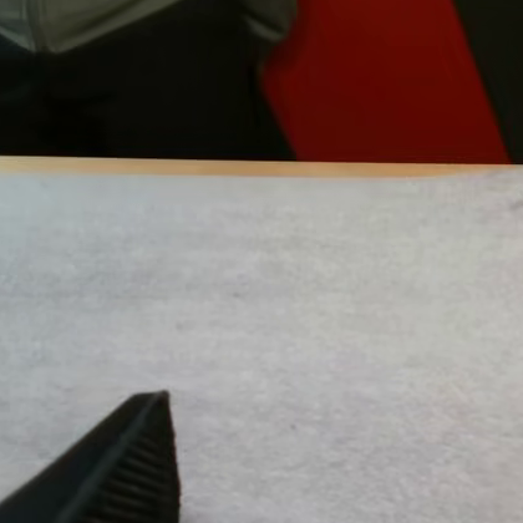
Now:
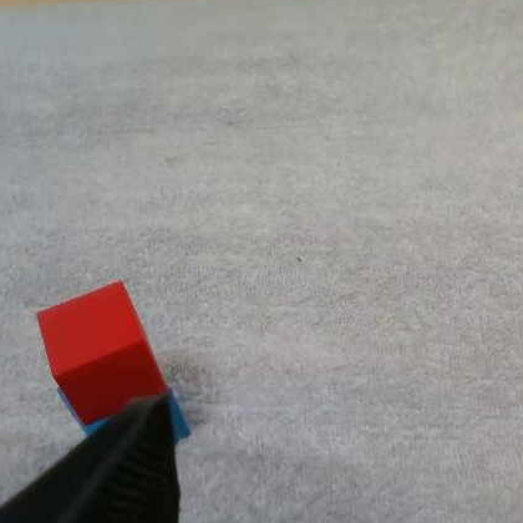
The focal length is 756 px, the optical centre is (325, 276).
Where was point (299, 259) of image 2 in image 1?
[293, 426]
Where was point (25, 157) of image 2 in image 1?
[47, 316]
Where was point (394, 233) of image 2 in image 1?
[380, 407]
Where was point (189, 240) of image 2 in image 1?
[194, 403]
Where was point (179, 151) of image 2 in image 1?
[189, 318]
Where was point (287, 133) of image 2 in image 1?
[286, 307]
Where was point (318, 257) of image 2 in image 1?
[311, 425]
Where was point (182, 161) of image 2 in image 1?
[191, 327]
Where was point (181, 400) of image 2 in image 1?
out of view
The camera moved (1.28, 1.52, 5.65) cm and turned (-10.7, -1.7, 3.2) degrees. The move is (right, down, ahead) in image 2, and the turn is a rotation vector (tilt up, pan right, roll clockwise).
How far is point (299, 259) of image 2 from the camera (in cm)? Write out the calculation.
In image 1: (293, 426)
Lens distortion: small
Without the rotation = (293, 426) rotated by (10.7, 1.7, -3.2) degrees = (320, 284)
Shift in y = 284 - 259 = 25 px
Pixels from centre = 284 - 276 = 8 px
Depth = (focal length * move down - pixels from centre * move ahead) / shift = (756 * 1.52 - 8 * 5.65) / 25 = (1149.12 - 45.2) / 25 = 1103.92 / 25 = 44.2 cm
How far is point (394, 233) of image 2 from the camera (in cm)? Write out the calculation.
In image 1: (380, 407)
Lens distortion: small
Without the rotation = (380, 407) rotated by (10.7, 1.7, -3.2) degrees = (405, 261)
Shift in y = 261 - 233 = 28 px
Pixels from centre = 261 - 276 = -15 px
Depth = (focal length * move down - pixels from centre * move ahead) / shift = (756 * 1.52 - (-15) * 5.65) / 28 = (1149.12 - (-84.75)) / 28 = 1233.87 / 28 = 44.1 cm
